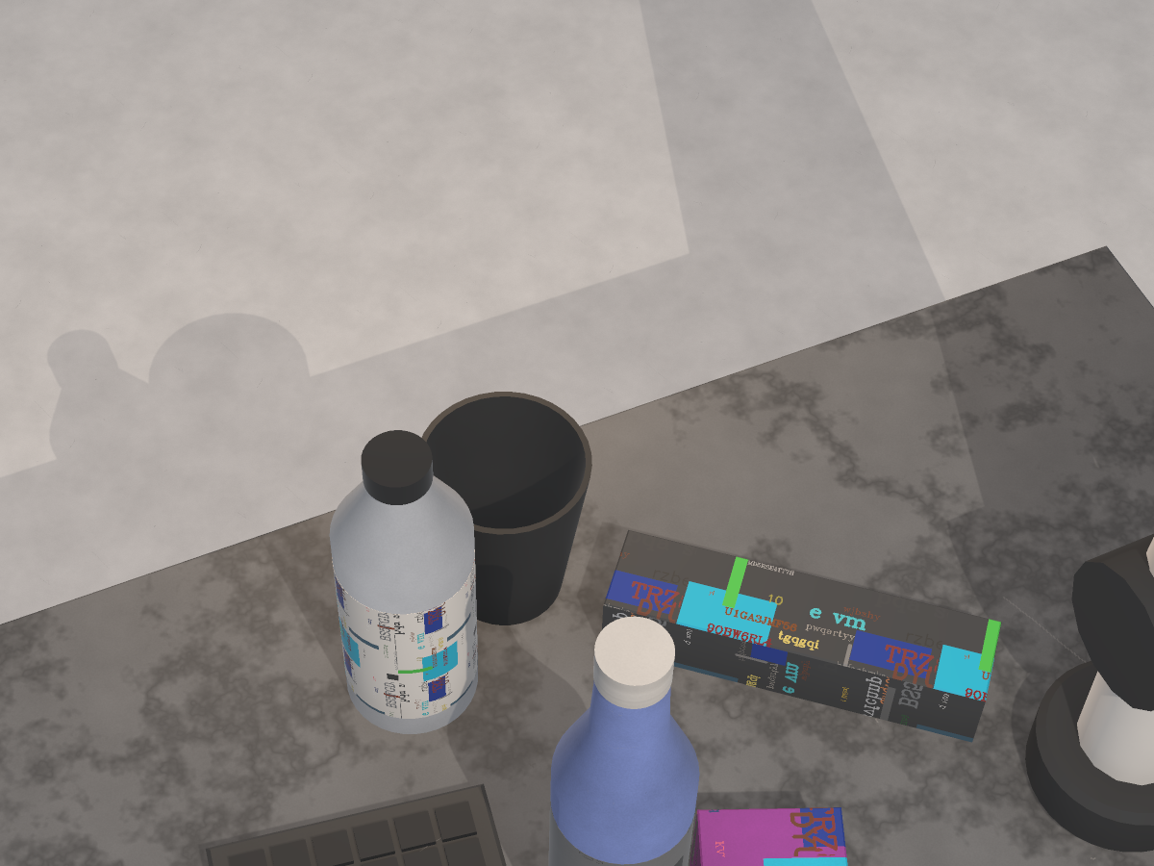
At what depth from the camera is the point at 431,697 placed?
105.6cm

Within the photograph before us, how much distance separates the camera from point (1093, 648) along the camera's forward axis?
0.973 metres

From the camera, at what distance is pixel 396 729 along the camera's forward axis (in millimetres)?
1078

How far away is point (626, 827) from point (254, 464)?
1.078 metres

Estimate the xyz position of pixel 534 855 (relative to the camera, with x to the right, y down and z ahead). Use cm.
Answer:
(-2.0, 19.5, 104.3)

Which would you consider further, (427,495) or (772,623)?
(772,623)

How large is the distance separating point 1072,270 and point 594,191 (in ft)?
2.969

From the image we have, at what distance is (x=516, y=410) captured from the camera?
42.71 inches

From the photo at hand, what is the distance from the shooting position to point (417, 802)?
1.042 metres

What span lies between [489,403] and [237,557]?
6.30 inches

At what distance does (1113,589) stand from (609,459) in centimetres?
32.0

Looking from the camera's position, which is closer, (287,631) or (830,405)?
(287,631)

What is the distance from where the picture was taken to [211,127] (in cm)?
215.9

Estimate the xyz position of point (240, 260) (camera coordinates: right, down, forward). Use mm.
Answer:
(-305, -157, 2060)

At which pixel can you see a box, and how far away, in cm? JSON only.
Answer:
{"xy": [809, 635], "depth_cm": 107.0}

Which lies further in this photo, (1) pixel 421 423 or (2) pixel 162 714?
(1) pixel 421 423

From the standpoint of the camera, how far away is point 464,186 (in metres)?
2.120

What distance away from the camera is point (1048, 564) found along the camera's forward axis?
1146mm
